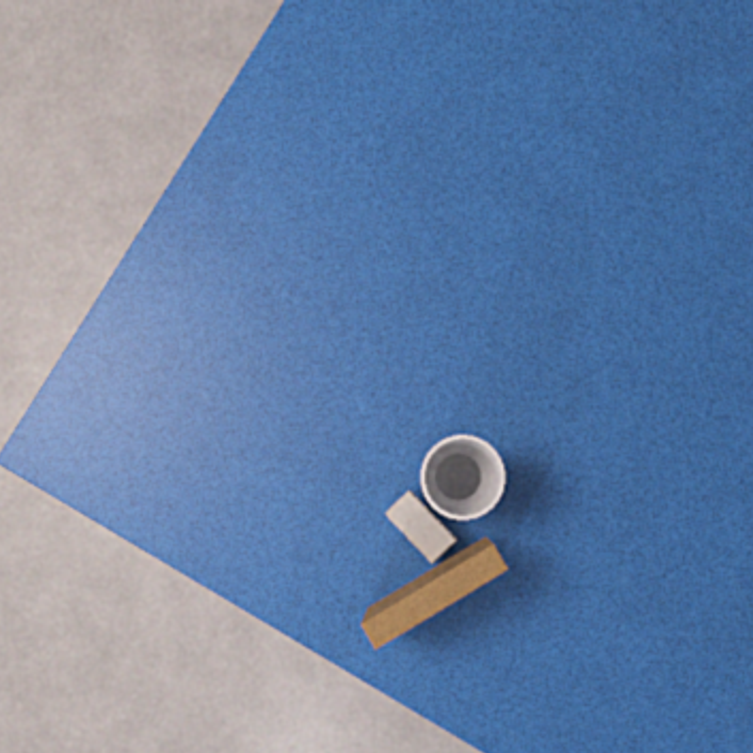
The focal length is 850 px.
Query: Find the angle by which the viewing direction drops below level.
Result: ~83 degrees
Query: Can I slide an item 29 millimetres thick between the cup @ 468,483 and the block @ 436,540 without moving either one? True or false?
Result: False
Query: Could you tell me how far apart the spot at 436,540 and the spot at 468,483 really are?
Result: ~74 millimetres
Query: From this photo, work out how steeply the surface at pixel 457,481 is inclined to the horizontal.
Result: ~0 degrees
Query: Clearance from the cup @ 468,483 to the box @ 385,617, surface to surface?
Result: ~29 millimetres
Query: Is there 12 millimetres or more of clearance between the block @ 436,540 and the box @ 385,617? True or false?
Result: False
